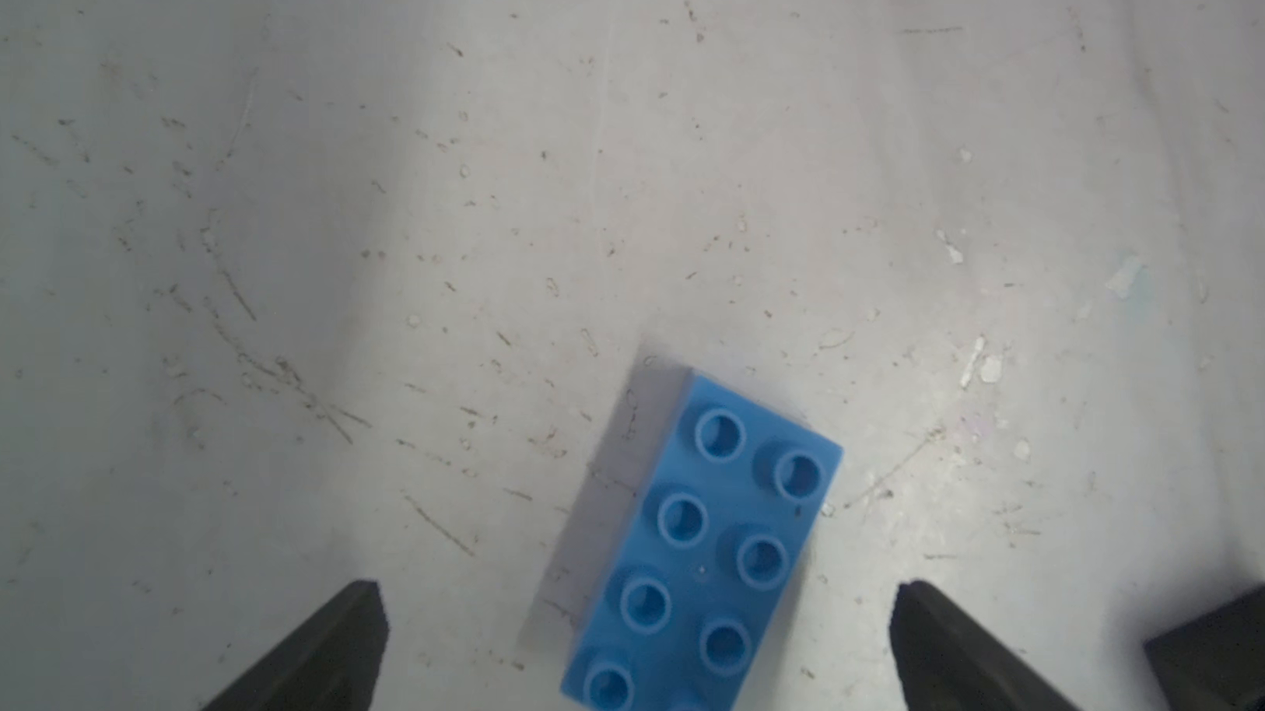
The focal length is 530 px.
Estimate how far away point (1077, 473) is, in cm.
11.8
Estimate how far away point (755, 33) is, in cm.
12.2
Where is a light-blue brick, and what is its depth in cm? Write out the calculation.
Pixel: (699, 565)
Endpoints: (622, 536), (779, 603)
Apparent span = √((779 - 622)² + (603 - 536)²) = 171 px
True span ≈ 3.3 cm
Distance from the camera = focal length × true span / apparent span = 530 × 3.3 / 171 = 10.2 cm
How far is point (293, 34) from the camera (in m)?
0.125
